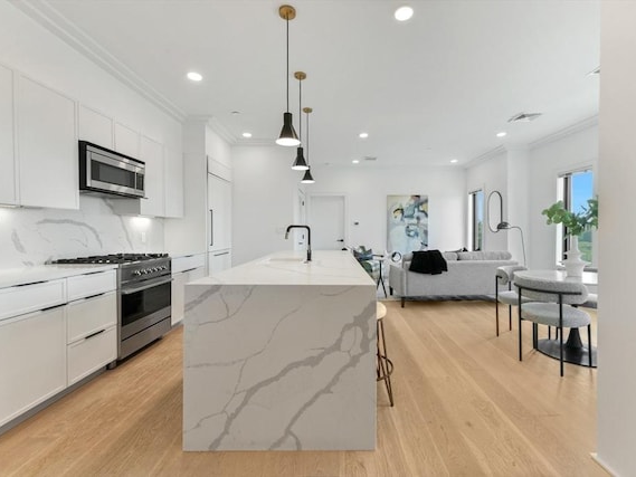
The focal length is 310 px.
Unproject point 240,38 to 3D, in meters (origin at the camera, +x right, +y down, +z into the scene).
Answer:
(-0.62, -1.64, 2.55)

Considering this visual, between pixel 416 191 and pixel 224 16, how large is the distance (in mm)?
6454

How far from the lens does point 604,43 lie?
137cm

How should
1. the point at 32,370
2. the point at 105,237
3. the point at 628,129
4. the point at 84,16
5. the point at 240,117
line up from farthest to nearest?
the point at 240,117 > the point at 105,237 > the point at 84,16 > the point at 32,370 > the point at 628,129

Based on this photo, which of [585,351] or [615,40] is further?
[585,351]

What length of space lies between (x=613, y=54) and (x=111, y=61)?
3.70 m

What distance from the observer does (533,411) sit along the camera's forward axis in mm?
1874

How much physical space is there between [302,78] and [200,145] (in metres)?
1.93

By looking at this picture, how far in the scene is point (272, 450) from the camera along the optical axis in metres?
1.60

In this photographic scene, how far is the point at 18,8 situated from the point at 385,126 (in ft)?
13.1

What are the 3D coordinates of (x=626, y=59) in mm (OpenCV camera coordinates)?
(1330, -770, 1258)

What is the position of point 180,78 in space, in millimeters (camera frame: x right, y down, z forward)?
(-1415, -1658, 3269)

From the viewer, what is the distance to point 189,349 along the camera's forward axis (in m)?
1.61

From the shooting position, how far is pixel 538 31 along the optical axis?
2363 mm

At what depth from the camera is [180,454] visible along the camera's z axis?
161 cm

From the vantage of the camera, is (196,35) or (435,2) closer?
(435,2)

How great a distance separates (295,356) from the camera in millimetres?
1587

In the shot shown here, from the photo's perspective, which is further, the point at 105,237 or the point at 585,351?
the point at 105,237

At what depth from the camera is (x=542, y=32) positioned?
7.79ft

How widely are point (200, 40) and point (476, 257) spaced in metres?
4.49

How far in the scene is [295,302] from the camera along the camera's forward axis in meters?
1.59

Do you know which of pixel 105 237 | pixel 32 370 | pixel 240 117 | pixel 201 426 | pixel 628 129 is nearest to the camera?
pixel 628 129

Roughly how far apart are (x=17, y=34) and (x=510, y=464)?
4.02 meters
